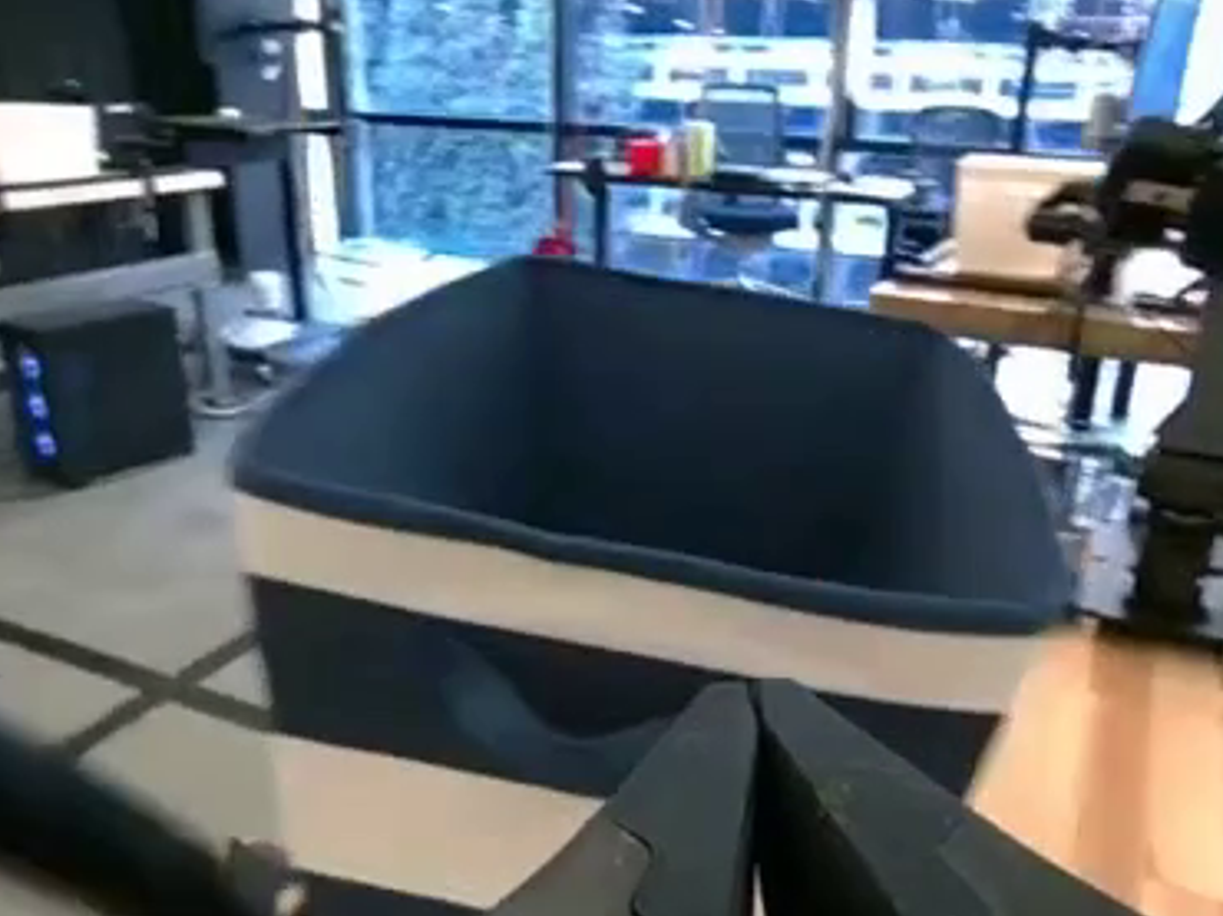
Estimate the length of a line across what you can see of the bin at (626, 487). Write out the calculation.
Real size ~ 25.3 cm
Edges: (236, 467), (1063, 613)
Size in the image = sqrt((1063 - 236)**2 + (613 - 467)**2) = 840 px
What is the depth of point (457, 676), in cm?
34.7
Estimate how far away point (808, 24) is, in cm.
490.9
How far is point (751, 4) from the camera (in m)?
4.982
